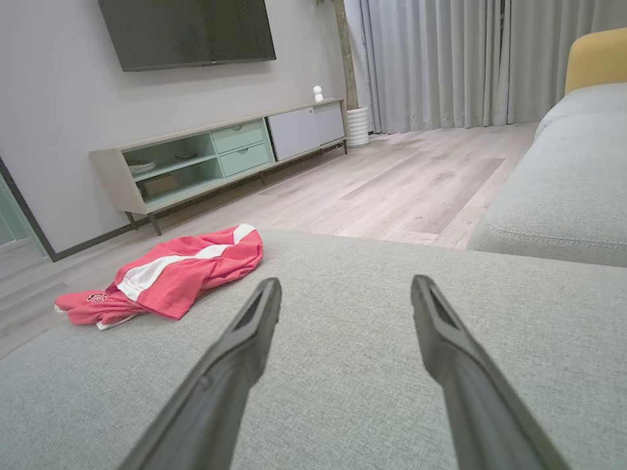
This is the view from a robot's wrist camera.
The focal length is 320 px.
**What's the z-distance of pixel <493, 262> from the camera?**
approx. 0.34 meters

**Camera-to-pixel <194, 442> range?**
approx. 0.06 meters

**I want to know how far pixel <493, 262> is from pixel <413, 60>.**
approx. 3.69 meters

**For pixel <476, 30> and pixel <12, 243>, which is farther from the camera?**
pixel <476, 30>

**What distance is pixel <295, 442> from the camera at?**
approx. 0.19 meters

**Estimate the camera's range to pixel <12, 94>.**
approx. 1.67 meters

